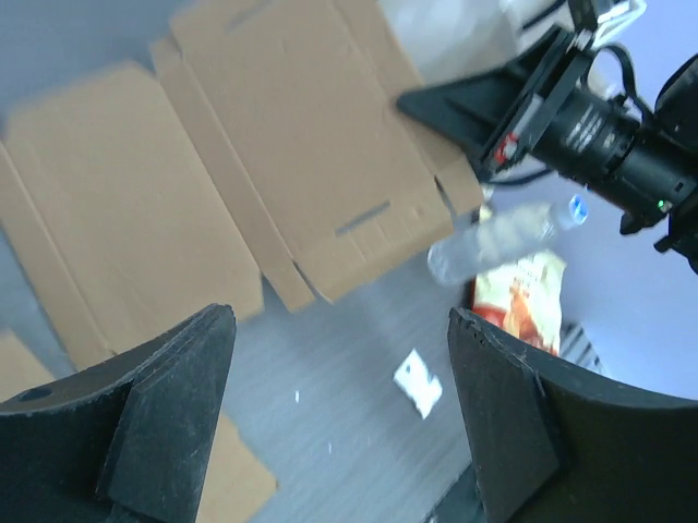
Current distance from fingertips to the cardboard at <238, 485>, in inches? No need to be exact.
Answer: That's about 11 inches.
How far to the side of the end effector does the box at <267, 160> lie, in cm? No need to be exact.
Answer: 6 centimeters to the left or so.
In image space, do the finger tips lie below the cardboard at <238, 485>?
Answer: No.
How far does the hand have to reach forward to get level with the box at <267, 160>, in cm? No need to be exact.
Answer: Roughly 20 centimeters.
